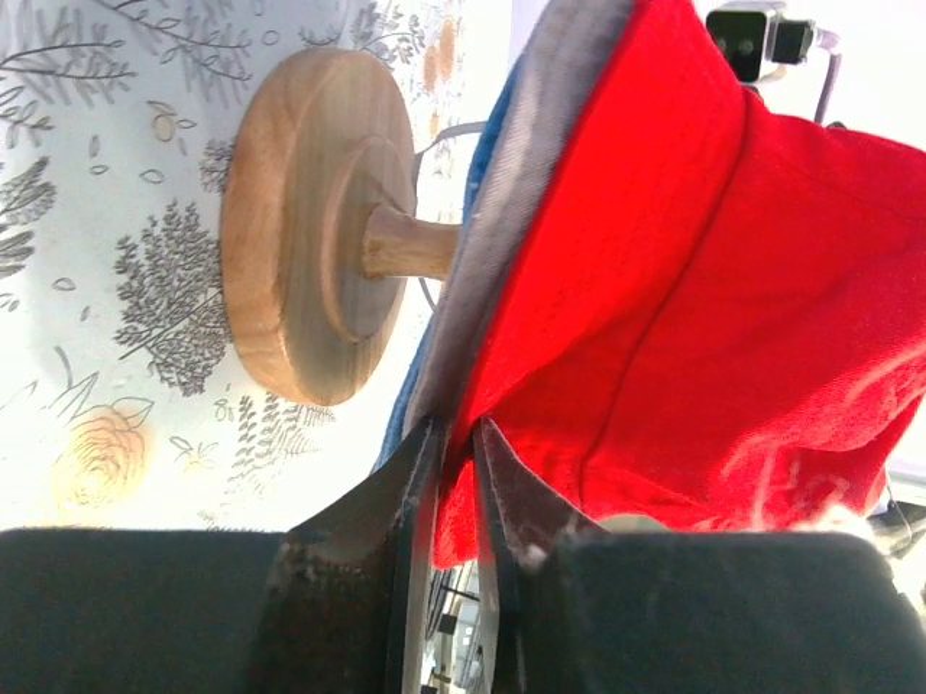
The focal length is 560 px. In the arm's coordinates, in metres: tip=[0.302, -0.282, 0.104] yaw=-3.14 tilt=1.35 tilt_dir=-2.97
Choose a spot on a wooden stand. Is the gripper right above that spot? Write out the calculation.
Wooden stand: at (323, 239)
Where the gripper would land: (142, 369)
Gap right in the image ≈ 0.076 m
Gap up in the image ≈ 0.004 m
Image right, in the arm's axes = (cos(yaw), sin(yaw)) = (cos(-3.14), sin(-3.14)) = (-1.000, -0.002)
Image up, in the arm's axes = (-sin(yaw), cos(yaw)) = (0.002, -1.000)
Move = gap right × image right + gap up × image up = 0.076 × (-1.000, -0.002) + 0.004 × (0.002, -1.000) = (-0.076, -0.004) m
Target = tip + move = (0.302, -0.282) + (-0.076, -0.004) = (0.226, -0.286) m
Length of the move = √((-0.076)² + (-0.004)²) = 0.076 m
Lined up (within 0.02 m)? 0.076 ≥ 0.02, so no
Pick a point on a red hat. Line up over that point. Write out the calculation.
Red hat: at (702, 362)
Where the gripper would land: (142, 369)
Gap right in the image ≈ 0.044 m
Gap up in the image ≈ -0.002 m
Image right, in the arm's axes = (cos(yaw), sin(yaw)) = (cos(-3.14), sin(-3.14)) = (-1.000, -0.002)
Image up, in the arm's axes = (-sin(yaw), cos(yaw)) = (0.002, -1.000)
Move = gap right × image right + gap up × image up = 0.044 × (-1.000, -0.002) + (-0.002) × (0.002, -1.000) = (-0.044, 0.002) m
Target = tip + move = (0.302, -0.282) + (-0.044, 0.002) = (0.258, -0.280) m
Length of the move = √((-0.044)² + 0.002²) = 0.044 m
Lined up already (within 0.02 m)? 0.044 ≥ 0.02, so no
